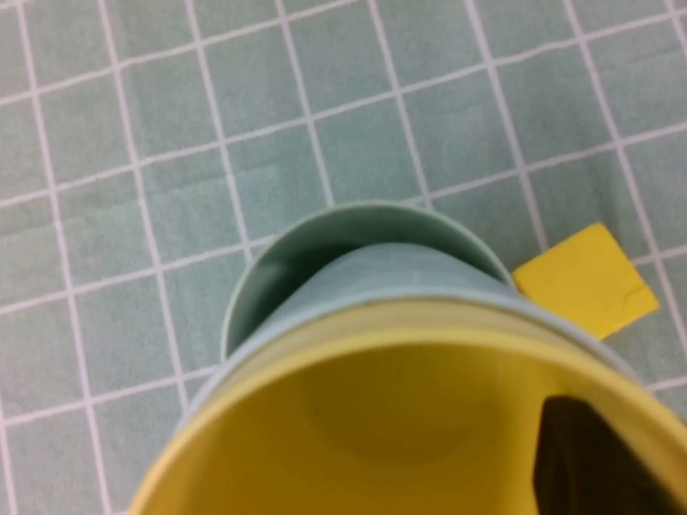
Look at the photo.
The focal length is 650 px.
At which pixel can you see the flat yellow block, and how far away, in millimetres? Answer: (x=585, y=281), 245 millimetres
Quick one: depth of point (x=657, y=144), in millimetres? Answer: 275 millimetres
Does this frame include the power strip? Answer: no
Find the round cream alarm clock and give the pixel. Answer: no round cream alarm clock visible
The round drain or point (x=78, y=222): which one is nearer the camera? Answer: no round drain visible
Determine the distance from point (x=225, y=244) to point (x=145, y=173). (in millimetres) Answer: 51 millimetres
